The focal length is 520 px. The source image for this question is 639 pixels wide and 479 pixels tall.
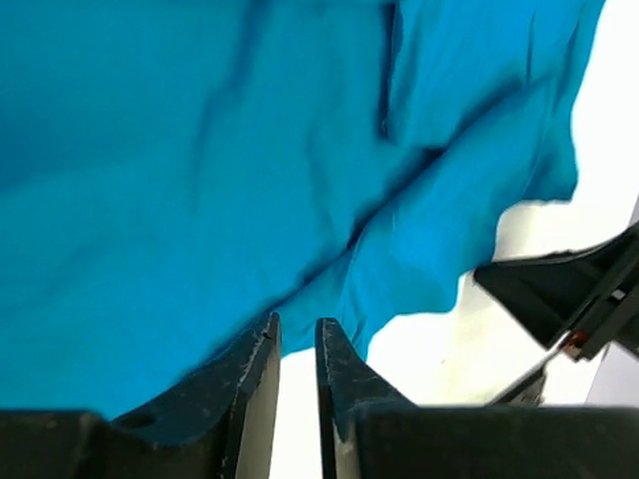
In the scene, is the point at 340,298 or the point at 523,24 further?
the point at 523,24

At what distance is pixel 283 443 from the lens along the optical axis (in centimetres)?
33.8

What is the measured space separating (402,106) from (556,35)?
15.7cm

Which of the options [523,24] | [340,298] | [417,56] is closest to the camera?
[417,56]

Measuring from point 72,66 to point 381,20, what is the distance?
0.144m

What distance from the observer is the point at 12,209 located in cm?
18.0

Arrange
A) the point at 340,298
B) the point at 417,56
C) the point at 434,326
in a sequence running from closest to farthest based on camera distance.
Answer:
the point at 417,56 → the point at 340,298 → the point at 434,326

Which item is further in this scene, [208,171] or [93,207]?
[208,171]

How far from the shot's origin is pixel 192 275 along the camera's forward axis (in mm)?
240

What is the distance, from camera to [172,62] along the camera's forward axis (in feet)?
0.648

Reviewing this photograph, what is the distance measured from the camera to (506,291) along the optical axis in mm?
383

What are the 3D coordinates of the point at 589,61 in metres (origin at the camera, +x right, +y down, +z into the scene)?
(0.199, -0.131, 0.389)

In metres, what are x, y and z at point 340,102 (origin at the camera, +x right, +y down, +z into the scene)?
(0.010, -0.066, 0.256)

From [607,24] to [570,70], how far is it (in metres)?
0.060

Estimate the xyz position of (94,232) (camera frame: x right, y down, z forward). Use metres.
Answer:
(-0.088, -0.003, 0.202)

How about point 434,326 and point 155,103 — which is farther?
point 434,326

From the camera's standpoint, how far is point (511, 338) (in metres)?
0.515

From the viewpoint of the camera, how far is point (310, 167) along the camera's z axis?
0.260 meters

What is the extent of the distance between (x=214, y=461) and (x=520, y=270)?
0.351 metres

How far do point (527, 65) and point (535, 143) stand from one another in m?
0.051

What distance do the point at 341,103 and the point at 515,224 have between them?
0.767 ft

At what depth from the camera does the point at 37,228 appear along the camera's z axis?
188 millimetres

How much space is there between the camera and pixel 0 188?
175mm
